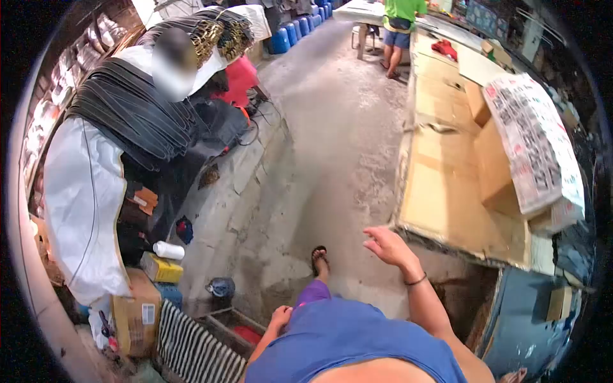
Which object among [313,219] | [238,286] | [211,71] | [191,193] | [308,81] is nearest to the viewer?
[211,71]

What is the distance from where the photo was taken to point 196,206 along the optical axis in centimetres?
102.4

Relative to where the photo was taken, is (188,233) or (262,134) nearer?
(188,233)

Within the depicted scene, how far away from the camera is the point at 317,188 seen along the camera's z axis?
1589 mm

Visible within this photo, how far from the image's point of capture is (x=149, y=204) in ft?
2.41

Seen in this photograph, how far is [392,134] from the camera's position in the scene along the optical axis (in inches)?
66.21

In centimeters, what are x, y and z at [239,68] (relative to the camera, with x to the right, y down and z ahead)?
(-46.9, -86.6, 107.5)

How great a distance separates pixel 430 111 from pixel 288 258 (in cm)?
129.5

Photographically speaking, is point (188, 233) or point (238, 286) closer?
point (188, 233)

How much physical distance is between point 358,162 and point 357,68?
139.3cm

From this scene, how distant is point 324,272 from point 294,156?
1.06 meters

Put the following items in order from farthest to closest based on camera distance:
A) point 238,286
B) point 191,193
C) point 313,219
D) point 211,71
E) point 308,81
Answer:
point 308,81
point 313,219
point 238,286
point 191,193
point 211,71

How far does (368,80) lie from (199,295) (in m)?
2.55

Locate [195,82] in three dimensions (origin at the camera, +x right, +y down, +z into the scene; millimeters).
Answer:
(-547, -547, 719)

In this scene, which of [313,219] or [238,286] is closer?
[238,286]

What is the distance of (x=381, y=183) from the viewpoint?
1508mm

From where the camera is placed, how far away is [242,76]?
112.3 cm

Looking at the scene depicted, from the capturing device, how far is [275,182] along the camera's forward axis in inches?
60.98

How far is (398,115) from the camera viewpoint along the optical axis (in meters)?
1.73

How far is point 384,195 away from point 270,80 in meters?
1.95

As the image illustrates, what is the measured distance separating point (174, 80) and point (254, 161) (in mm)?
859

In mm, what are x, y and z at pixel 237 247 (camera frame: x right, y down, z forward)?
(-524, 386, 1345)

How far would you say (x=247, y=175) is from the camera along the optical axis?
1.35m
